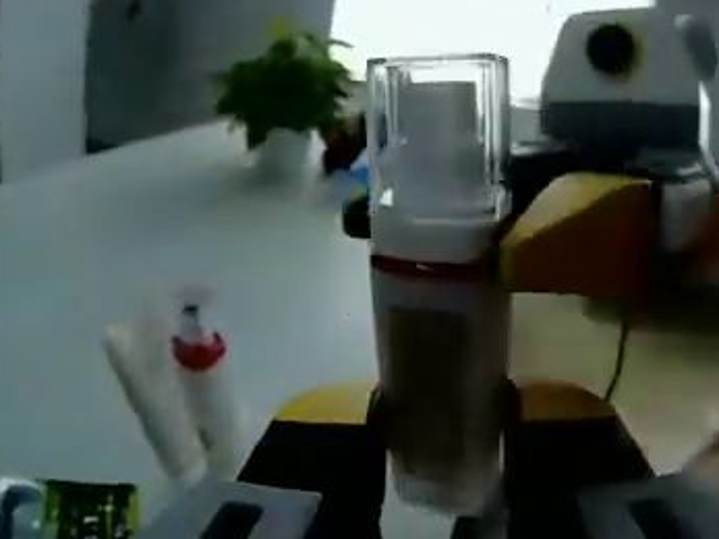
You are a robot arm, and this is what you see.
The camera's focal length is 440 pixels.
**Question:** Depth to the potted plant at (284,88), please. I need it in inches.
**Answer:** About 36.8 inches.

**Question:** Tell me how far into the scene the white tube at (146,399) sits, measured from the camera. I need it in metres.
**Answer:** About 0.269 metres.

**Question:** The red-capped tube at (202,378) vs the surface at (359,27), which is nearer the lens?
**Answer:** The red-capped tube at (202,378).

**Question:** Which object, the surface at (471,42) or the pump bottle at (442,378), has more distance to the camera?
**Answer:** The surface at (471,42).

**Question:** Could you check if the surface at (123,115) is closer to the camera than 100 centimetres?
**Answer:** Nope.

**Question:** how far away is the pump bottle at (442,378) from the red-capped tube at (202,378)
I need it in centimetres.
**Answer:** About 26.7 centimetres.

